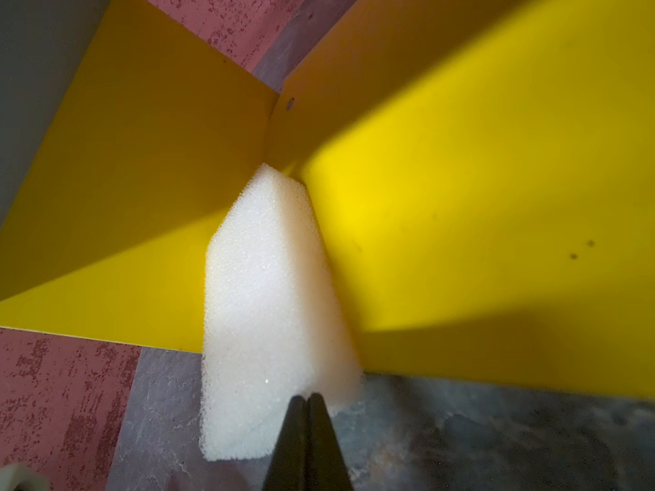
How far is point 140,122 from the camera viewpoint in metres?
0.17

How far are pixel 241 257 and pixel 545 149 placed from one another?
12.6cm

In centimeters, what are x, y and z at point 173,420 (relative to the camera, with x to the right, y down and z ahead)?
(-12.8, 13.5, 25.1)

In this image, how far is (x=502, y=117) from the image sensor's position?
0.10 meters

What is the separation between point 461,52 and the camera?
0.12m

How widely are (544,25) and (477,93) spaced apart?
0.076ft

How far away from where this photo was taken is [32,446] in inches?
13.73

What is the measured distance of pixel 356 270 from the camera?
0.13 meters

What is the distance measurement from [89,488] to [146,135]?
1.475 ft

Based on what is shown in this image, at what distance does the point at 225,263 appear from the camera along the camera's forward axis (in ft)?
0.55

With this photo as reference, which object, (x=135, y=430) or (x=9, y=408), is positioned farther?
(x=9, y=408)

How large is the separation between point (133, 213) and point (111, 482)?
333 mm

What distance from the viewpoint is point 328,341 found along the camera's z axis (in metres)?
0.11

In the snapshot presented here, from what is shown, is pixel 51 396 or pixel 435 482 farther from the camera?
pixel 51 396

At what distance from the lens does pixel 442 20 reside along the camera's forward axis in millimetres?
131

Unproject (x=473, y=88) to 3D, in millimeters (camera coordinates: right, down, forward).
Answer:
(50, -51, 111)

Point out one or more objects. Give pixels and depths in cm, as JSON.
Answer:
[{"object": "shelf", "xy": [488, 180], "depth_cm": 9.8}]

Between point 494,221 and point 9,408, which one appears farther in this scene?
point 9,408
